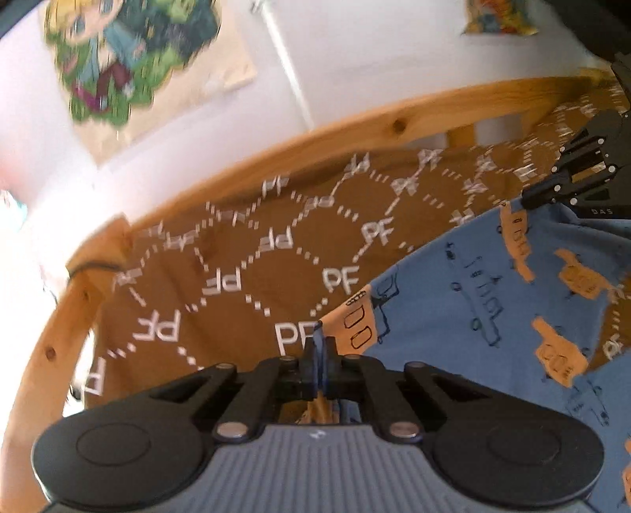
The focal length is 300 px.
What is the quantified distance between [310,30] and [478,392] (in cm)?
45.6

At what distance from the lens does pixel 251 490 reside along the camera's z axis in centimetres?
4.2

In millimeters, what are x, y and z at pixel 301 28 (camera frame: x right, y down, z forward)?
(-25, -349, 306)

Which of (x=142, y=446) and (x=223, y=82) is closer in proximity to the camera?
(x=142, y=446)

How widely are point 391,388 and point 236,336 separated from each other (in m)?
0.120

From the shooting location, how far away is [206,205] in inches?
10.82

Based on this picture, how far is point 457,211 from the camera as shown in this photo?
0.292 m

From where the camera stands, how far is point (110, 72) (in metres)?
0.260

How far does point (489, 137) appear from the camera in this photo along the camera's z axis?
15.28 inches

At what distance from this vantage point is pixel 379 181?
31.6cm

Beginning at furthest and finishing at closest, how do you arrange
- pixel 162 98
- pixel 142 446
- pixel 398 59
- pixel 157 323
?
pixel 398 59, pixel 162 98, pixel 157 323, pixel 142 446

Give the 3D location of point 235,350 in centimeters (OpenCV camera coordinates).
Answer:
(-5.0, 4.6, 16.6)

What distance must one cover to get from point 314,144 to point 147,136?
246mm

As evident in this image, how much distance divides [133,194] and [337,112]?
13.23 inches

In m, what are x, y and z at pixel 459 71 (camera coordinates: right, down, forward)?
(0.246, -0.355, 0.379)

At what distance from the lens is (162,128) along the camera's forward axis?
338 millimetres

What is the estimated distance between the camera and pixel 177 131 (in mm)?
347

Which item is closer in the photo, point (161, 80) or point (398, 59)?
point (161, 80)

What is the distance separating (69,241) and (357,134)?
507 mm

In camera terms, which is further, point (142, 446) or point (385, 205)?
point (385, 205)

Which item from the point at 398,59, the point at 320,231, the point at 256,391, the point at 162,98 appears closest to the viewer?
the point at 256,391

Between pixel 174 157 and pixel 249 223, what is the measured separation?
21.9cm

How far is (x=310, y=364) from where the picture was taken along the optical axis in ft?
0.343
